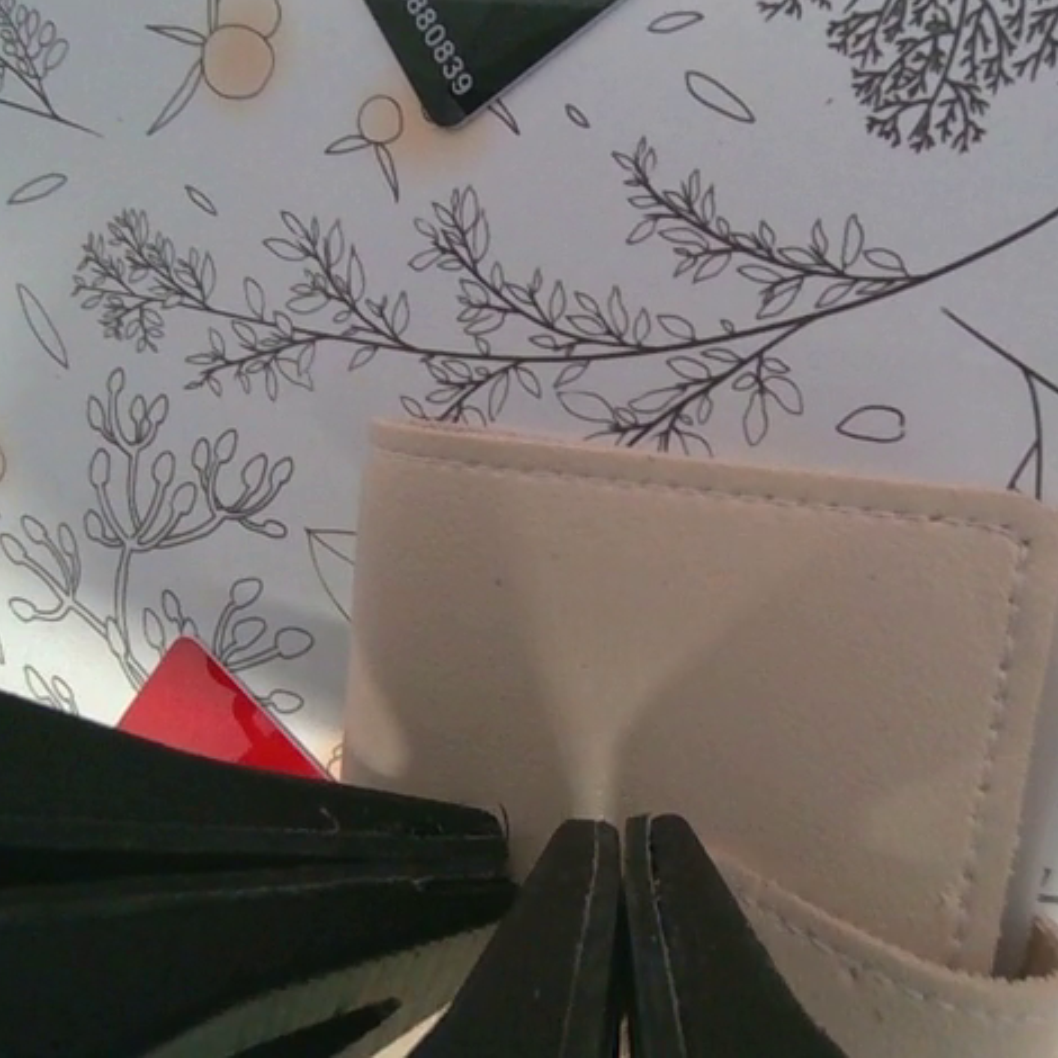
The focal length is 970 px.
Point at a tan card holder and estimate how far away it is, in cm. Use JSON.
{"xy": [721, 642], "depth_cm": 9.6}
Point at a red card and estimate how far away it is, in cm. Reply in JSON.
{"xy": [196, 714], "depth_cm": 13.6}
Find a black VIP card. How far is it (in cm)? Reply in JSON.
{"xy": [476, 28], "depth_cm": 11.1}
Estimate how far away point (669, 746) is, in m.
0.098
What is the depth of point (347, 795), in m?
0.090
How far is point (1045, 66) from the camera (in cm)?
9.4
